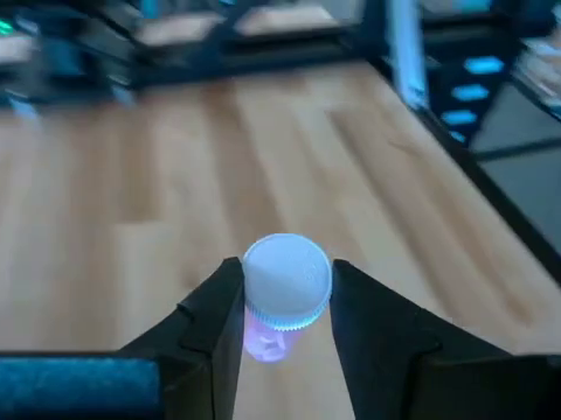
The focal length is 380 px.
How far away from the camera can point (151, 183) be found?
0.341 meters

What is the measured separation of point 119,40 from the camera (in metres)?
0.413

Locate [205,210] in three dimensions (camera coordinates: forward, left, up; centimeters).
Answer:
(32.3, 6.5, -0.1)

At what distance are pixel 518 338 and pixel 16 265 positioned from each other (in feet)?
1.204

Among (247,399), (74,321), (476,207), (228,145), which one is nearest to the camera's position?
(247,399)

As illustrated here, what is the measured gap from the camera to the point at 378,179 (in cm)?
35.6

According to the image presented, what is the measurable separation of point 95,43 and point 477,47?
0.474m

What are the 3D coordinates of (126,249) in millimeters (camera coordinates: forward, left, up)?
(293, 122, -31)

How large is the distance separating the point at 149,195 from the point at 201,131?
0.099 meters

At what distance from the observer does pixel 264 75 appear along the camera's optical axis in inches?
18.40

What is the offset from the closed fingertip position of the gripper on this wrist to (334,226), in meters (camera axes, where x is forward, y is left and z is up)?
(0.208, -0.041, 0.006)

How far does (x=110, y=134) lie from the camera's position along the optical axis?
38.4 cm

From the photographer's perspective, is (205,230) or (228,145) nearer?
(205,230)

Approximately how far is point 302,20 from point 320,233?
1.227 feet

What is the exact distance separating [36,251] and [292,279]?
10.64 inches

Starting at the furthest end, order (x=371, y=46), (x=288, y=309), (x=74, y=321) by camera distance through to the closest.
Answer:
(x=371, y=46), (x=74, y=321), (x=288, y=309)

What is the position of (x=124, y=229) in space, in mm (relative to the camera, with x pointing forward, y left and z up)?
(306, 129, -16)

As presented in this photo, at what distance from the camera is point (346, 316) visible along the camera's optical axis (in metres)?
0.089

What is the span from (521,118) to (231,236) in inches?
76.46

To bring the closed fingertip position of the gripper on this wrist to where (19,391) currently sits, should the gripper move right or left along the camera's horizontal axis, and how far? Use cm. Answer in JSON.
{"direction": "left", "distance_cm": 2.8}

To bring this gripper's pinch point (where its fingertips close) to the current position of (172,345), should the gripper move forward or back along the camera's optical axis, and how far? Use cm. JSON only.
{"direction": "back", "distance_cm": 5.1}

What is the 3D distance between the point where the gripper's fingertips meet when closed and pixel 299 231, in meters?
0.203

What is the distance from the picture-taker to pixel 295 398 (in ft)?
0.755

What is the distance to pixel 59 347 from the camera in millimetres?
241

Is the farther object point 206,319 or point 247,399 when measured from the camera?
point 247,399

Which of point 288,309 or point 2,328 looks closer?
point 288,309

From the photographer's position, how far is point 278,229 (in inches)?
12.34
